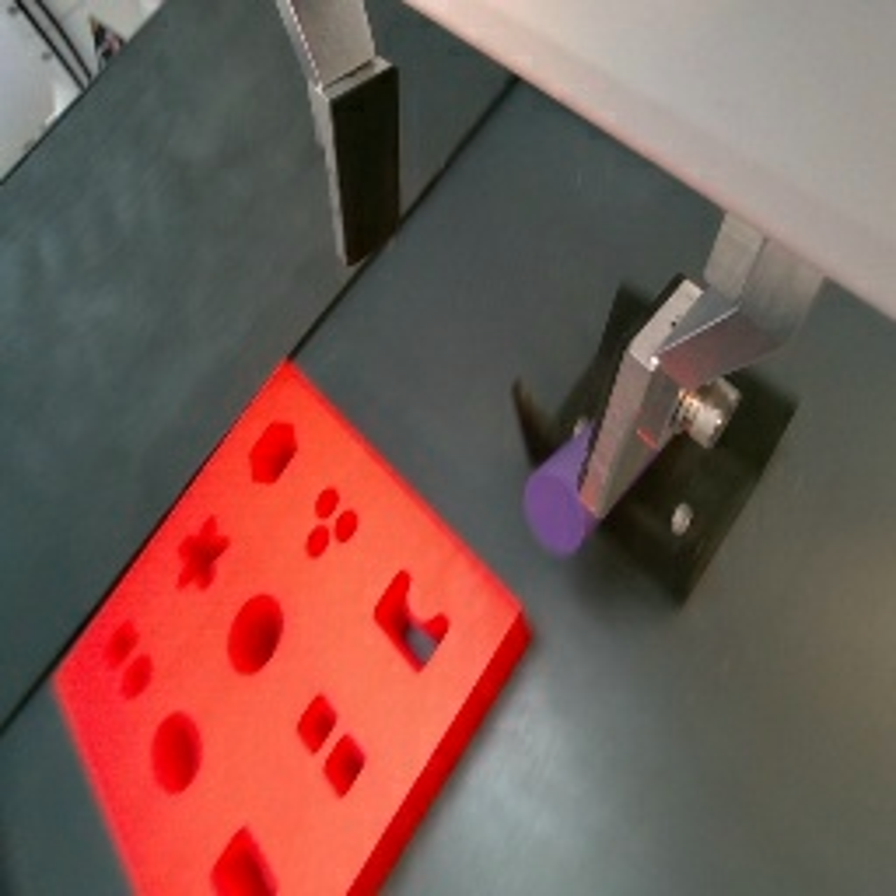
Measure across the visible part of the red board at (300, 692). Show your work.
Actual size ≈ 24.3 cm
Edge pixels: (130, 567), (437, 794)
Size in pixels = √((437 − 130)² + (794 − 567)²) = 382 px
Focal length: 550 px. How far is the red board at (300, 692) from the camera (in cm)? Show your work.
Depth = focal length × actual size / size in pixels = 550 × 24.3 / 382 = 35.0 cm
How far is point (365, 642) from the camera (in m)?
0.318
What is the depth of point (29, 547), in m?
0.423
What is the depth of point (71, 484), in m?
0.427
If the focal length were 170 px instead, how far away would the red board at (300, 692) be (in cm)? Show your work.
Depth = focal length × actual size / size in pixels = 170 × 24.3 / 382 = 10.8 cm
